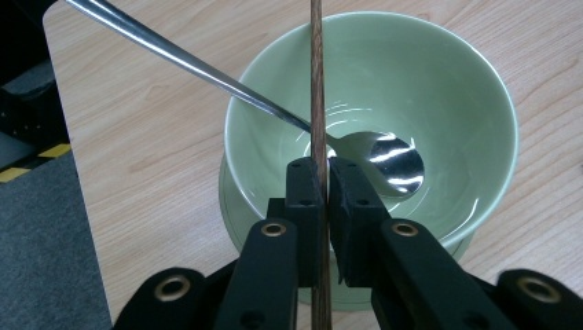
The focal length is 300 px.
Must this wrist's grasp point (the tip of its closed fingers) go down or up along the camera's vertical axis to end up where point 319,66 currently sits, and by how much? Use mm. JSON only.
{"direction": "up", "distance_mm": 47}

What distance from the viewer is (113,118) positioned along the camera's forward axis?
0.772 ft

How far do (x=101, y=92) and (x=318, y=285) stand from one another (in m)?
0.25

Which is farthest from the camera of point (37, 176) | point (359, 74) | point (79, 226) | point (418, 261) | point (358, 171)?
point (37, 176)

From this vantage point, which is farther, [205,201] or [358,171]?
[205,201]

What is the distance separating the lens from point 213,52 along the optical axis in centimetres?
25.0

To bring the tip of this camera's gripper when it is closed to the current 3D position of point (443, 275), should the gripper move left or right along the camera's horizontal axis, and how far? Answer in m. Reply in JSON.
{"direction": "right", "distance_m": 0.019}

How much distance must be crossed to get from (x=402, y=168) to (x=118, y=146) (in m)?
0.20

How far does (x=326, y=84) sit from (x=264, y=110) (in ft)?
0.17

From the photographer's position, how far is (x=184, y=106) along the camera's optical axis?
0.23 m

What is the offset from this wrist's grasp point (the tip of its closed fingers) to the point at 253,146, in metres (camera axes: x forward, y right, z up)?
(0.039, -0.029, 0.017)

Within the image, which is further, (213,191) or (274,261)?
(213,191)

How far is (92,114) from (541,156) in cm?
32.0

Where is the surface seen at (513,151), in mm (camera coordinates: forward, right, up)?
(110, 83, 5)

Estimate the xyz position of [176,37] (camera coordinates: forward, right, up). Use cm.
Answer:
(26.3, -10.2, 11.3)

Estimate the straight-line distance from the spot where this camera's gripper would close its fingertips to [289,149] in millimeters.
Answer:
71

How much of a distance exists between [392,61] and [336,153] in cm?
5.9

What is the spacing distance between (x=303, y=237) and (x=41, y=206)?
46.99 inches

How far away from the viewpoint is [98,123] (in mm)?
236

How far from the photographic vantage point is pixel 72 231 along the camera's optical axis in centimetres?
89.9

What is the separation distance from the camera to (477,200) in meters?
0.12

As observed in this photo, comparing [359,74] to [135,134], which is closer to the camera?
[359,74]

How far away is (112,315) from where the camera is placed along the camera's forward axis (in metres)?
0.18

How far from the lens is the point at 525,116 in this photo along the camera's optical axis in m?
0.19

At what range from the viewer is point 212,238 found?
0.19 metres

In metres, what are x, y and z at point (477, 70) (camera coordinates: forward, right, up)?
(0.131, 0.082, 0.042)

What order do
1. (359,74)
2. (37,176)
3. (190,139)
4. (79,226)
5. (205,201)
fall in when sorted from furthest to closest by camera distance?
1. (37,176)
2. (79,226)
3. (190,139)
4. (205,201)
5. (359,74)
